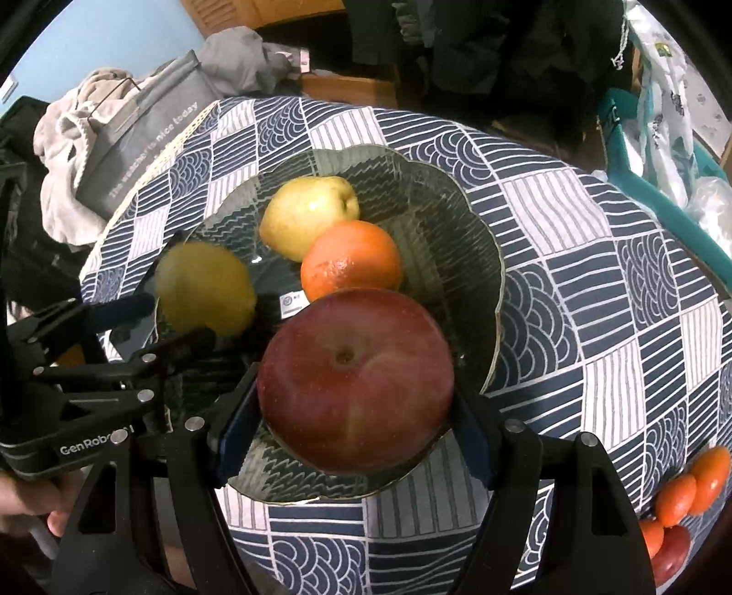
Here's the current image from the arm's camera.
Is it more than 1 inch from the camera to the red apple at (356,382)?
yes
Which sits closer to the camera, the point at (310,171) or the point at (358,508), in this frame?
Going with the point at (358,508).
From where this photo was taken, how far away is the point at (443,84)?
12.9 inches or so.
